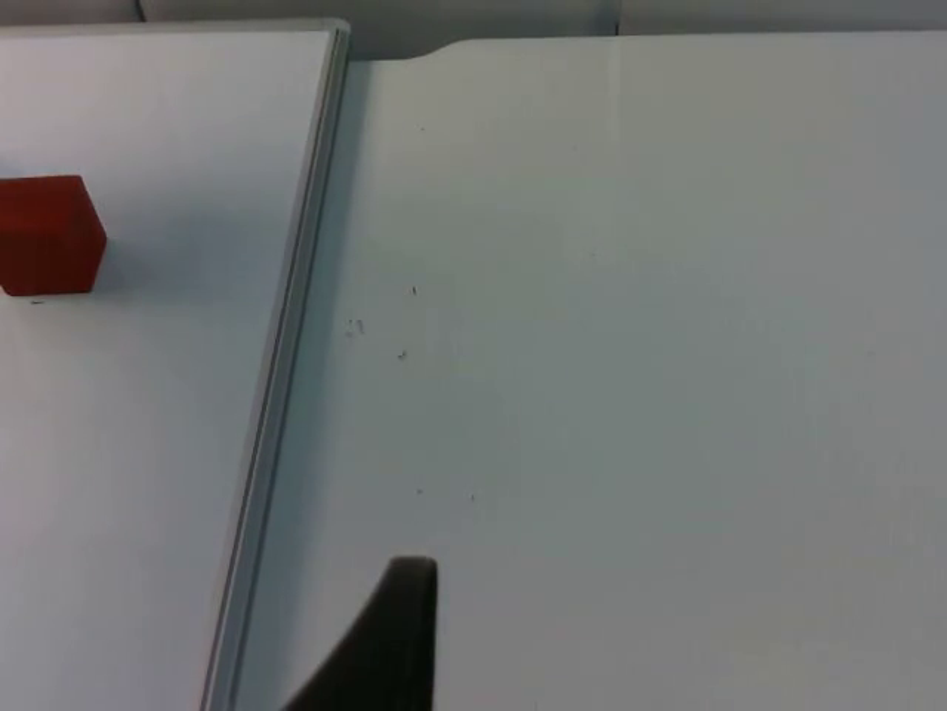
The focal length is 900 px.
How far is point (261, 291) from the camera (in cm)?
54.1
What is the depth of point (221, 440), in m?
0.472
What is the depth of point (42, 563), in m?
0.430
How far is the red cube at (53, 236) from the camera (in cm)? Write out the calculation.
Physical span ≈ 6.8 cm
Edge pixels: (53, 177), (53, 294)
Span in pixels = 294 - 177 = 117 px
Distance from the camera = focal length * physical span / span in pixels = 900 * 6.8 / 117 = 52.3 cm
